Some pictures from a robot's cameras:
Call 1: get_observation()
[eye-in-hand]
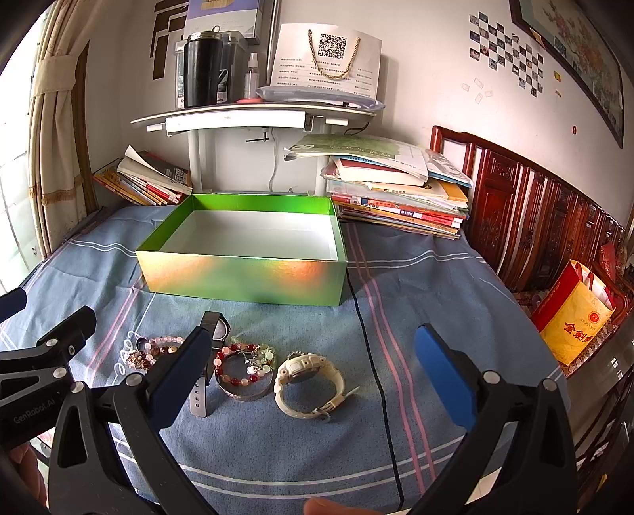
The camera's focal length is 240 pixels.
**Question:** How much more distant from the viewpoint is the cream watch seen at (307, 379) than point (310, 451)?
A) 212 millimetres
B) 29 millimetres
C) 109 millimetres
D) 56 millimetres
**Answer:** D

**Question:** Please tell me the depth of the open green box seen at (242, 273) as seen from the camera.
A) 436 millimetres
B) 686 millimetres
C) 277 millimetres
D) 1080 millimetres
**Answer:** C

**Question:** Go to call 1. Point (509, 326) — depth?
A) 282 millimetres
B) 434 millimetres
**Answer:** A

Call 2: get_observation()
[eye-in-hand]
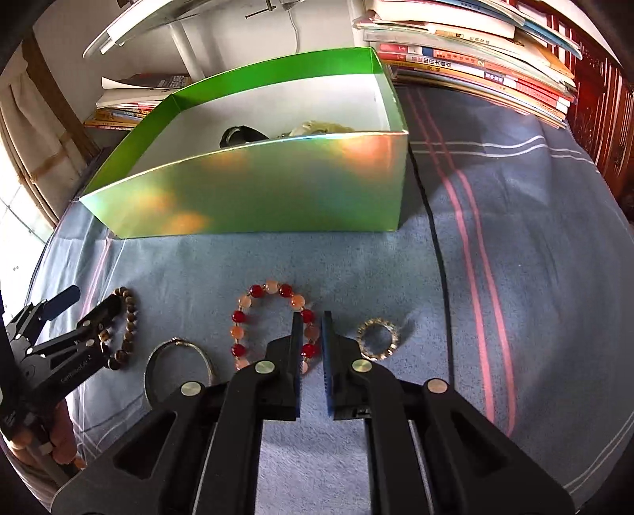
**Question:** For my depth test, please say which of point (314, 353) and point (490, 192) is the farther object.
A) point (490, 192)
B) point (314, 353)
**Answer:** A

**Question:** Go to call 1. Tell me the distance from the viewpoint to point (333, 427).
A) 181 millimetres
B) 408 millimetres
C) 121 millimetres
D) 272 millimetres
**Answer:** A

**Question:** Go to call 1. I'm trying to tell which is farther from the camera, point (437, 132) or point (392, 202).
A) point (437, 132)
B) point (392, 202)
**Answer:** A

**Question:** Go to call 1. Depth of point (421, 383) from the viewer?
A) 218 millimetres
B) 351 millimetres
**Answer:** A

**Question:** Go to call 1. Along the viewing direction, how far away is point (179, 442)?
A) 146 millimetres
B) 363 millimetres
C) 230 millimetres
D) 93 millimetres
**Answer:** A

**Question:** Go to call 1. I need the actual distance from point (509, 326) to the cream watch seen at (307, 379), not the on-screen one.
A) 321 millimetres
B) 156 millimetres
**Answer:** A

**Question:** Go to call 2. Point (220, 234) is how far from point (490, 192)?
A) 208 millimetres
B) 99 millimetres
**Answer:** A

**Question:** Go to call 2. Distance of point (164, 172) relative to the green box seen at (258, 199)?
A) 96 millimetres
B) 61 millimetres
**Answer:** B

